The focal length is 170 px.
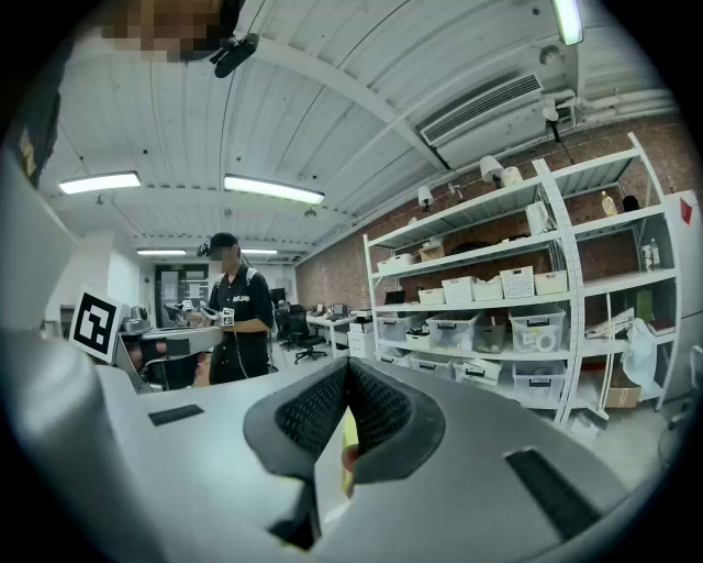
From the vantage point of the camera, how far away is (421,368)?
1561mm

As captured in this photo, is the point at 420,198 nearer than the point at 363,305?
Yes

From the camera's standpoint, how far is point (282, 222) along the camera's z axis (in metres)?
3.499

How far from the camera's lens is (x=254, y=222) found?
3277 mm

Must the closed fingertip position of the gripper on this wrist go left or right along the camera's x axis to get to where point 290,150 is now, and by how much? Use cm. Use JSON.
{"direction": "left", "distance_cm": 69.4}

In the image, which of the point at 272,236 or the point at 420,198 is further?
the point at 272,236

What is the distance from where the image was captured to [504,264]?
1.439 m

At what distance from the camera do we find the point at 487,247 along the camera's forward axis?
1.108 metres

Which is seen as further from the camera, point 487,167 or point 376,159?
point 376,159

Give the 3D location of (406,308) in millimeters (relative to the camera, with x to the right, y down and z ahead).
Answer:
(612, 318, 1750)

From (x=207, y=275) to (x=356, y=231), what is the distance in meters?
5.488

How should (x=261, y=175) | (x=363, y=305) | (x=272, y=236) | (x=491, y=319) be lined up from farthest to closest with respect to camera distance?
1. (x=272, y=236)
2. (x=363, y=305)
3. (x=261, y=175)
4. (x=491, y=319)

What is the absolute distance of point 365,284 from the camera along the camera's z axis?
3277 millimetres

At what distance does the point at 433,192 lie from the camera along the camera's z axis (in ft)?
6.837

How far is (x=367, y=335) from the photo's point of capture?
8.307ft

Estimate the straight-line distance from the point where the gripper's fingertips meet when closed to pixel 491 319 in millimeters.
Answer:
1854

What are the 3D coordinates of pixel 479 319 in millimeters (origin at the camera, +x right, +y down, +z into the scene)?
(1229, 384, 1340)

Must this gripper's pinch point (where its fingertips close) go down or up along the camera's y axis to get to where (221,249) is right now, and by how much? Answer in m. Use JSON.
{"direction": "up", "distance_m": 0.244}

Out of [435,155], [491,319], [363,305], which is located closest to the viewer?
[491,319]

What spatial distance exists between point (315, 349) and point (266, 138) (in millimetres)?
4063

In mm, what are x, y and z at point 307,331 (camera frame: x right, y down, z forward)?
(-955, 1143, 3491)

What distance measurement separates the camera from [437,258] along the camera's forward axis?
4.799 feet

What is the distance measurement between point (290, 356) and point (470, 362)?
3.412 m

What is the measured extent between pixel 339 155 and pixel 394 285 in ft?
6.760

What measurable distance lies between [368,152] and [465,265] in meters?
1.853

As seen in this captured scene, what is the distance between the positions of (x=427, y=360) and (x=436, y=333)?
0.340 meters

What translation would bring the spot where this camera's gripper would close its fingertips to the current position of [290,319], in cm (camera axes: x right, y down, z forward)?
(-128.9, 81.3, 331.7)
